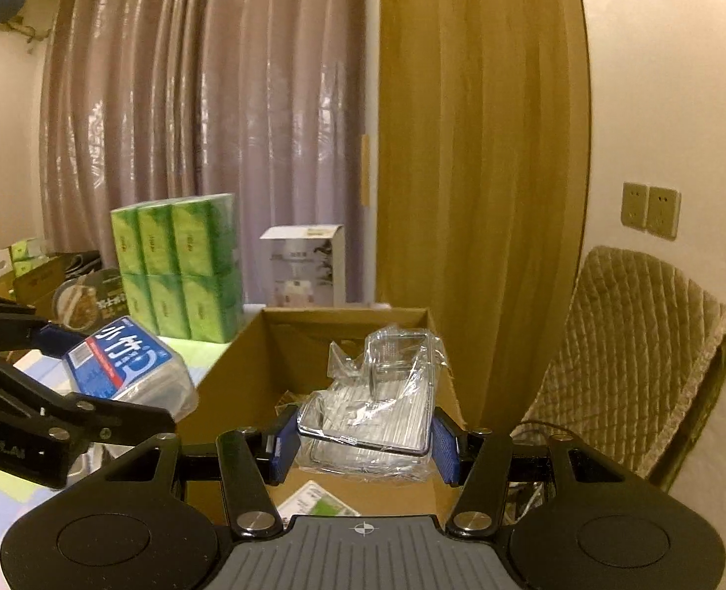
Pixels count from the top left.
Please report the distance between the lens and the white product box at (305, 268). It's 0.638 metres away.
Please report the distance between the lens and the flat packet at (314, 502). It's 0.271 metres away.
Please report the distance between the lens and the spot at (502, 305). It's 0.830 metres away.
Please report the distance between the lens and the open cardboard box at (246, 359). It's 0.392 metres away.
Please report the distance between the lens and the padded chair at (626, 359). It's 0.522 metres away.
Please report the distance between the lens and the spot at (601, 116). It's 0.640 metres away.
